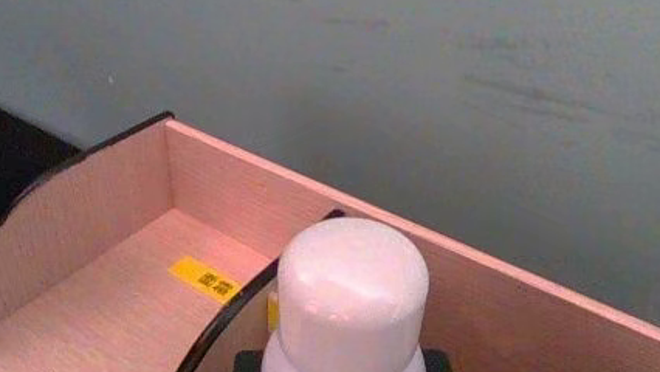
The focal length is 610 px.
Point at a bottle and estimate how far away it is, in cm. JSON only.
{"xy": [341, 366], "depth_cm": 13.4}
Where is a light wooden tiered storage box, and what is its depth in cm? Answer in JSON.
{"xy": [70, 324], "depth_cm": 26.4}
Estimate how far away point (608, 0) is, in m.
0.249
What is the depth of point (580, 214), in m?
0.301
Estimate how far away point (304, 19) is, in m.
0.341
